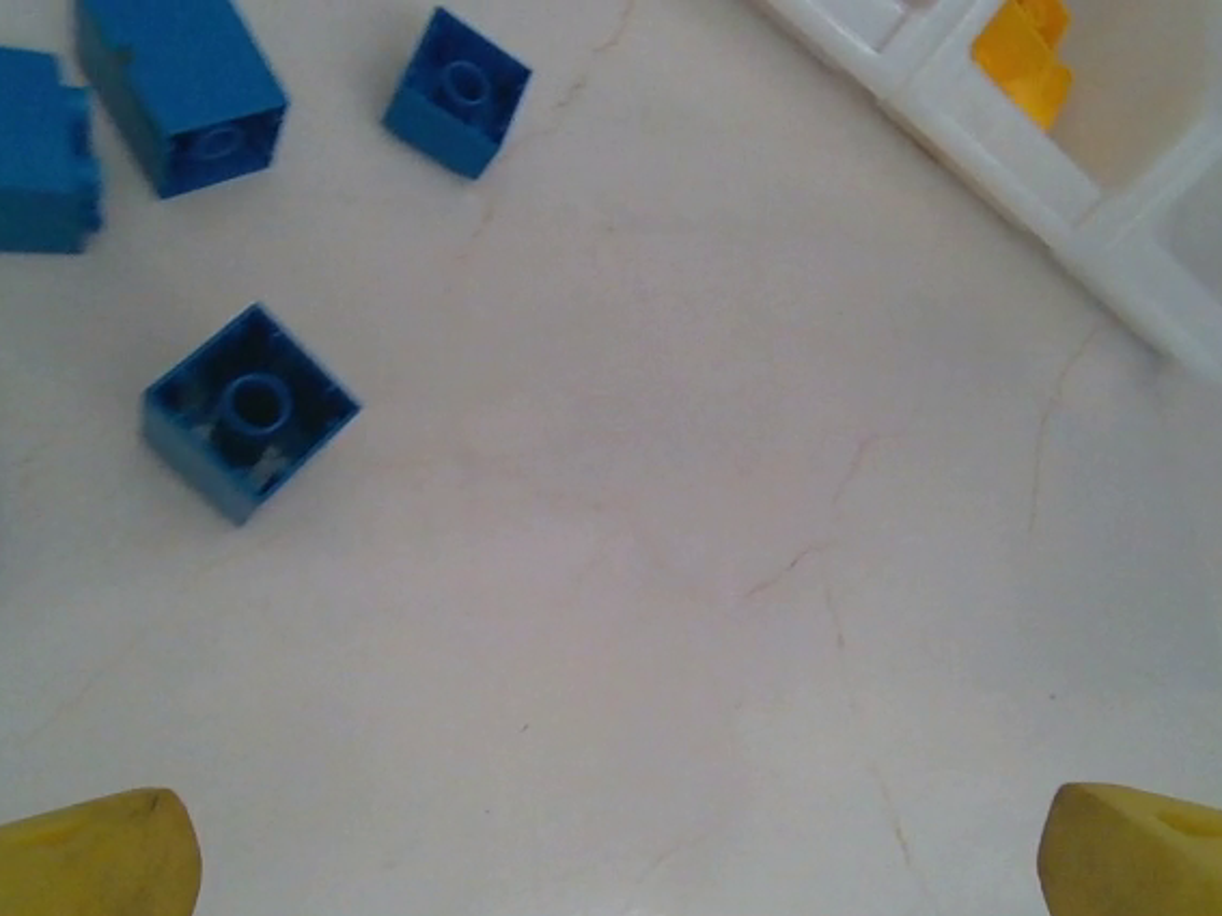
From the camera's view, which side of the blue brick at (x=5, y=171) should I push, right or left, to slide it away from the blue lego at (x=455, y=102)?
Right.
If this photo were mirrored horizontally, which would appear on the left, the blue brick at (x=5, y=171) or the blue lego at (x=455, y=102)?
The blue lego.
